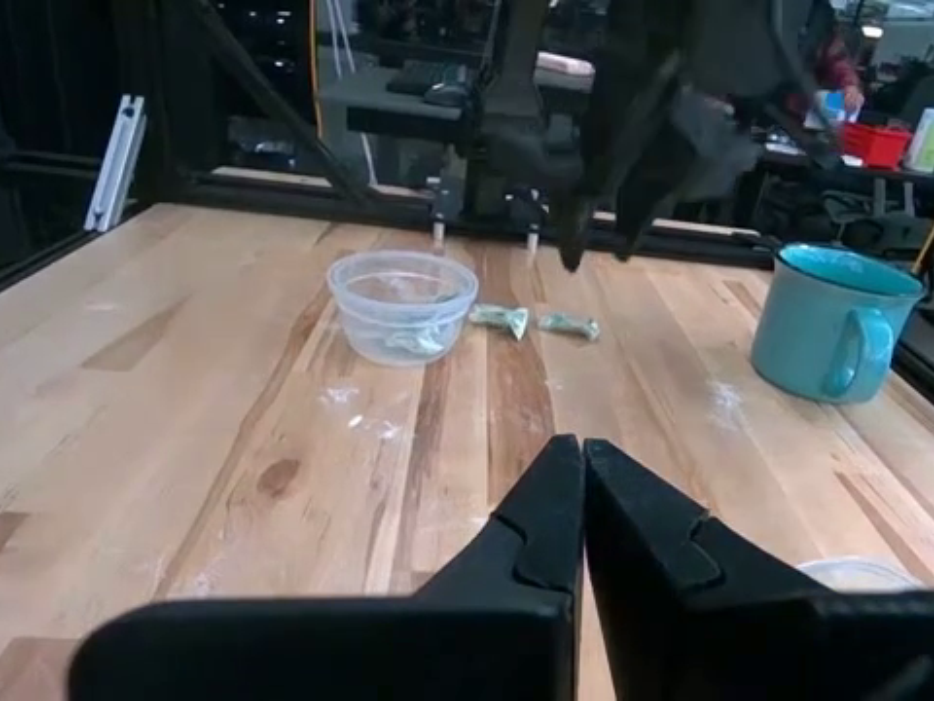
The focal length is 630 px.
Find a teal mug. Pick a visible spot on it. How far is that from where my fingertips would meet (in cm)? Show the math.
Where the fingertips would meet: pixel (585, 461), depth: about 10.9 cm
Teal mug: pixel (839, 322), depth: about 44.9 cm
Ahead = object depth - fingertip depth = 44.9 - 10.9 = 34.0 cm
Right of the fingertips: about 21.5 cm
Down from the fingertips: about -4.1 cm
Total distance = sqrt(ahead^2 + right^2 + down^2) = sqrt(34.0^2 + 21.5^2 + (-4.1)^2) = 40.4 cm
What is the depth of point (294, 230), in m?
0.662
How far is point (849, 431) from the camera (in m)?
0.454
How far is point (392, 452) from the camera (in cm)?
36.0
